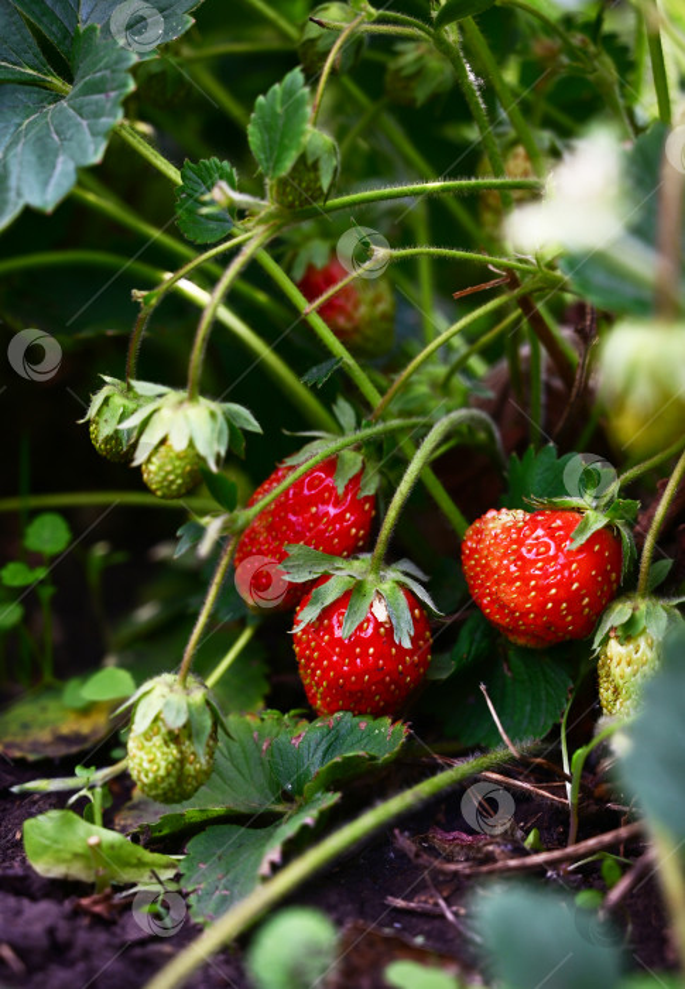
[INFO] d(the ripe red strawberry at pixel (541, 574), the hairy green stem at pixel (473, 102)): 10.6 cm
[INFO] the strawberry calyx at pixel (360, 588) z distance from camera: 31.9 cm
[INFO] the unripe green strawberry at pixel (171, 738) vs the hairy green stem at pixel (473, 102) farther: the hairy green stem
